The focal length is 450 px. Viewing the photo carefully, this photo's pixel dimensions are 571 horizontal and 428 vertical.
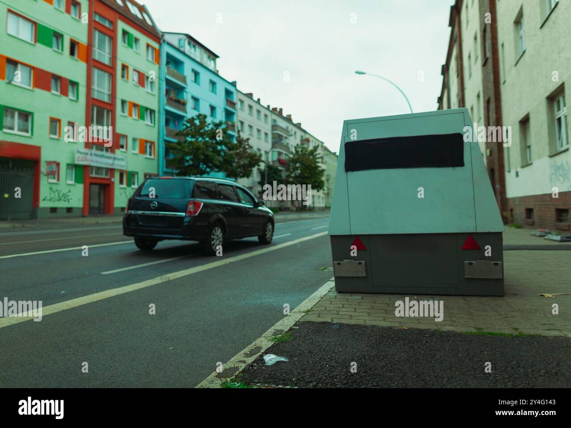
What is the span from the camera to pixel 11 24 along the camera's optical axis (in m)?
25.6

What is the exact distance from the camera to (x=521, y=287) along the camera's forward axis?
560 centimetres

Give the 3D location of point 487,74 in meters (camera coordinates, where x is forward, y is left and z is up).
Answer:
(20.64, -9.34, 6.43)

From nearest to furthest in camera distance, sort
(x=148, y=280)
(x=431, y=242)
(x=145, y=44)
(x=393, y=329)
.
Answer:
(x=393, y=329) < (x=431, y=242) < (x=148, y=280) < (x=145, y=44)

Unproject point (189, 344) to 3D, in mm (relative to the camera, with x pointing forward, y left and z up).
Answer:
(3706, 794, -1078)

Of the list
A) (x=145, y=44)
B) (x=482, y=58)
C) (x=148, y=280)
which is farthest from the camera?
(x=145, y=44)

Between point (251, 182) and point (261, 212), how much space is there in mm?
47266

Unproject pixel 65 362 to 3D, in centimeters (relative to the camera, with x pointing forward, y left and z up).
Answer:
(324, 159, -107)

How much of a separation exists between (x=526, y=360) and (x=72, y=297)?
15.7 ft

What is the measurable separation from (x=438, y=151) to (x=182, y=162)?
33753 mm

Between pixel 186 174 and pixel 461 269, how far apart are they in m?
33.6

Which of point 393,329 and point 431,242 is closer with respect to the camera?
point 393,329

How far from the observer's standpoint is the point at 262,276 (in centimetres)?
717

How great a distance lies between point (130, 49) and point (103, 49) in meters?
3.27

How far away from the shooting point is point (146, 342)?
3.74m

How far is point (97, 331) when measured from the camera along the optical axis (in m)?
4.03

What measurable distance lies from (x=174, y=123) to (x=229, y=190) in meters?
35.6

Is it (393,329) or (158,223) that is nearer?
(393,329)

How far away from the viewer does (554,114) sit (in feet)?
41.5

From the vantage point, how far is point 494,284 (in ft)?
16.4

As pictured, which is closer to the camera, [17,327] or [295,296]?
[17,327]

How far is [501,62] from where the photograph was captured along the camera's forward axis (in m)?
18.7

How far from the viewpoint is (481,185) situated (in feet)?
16.2
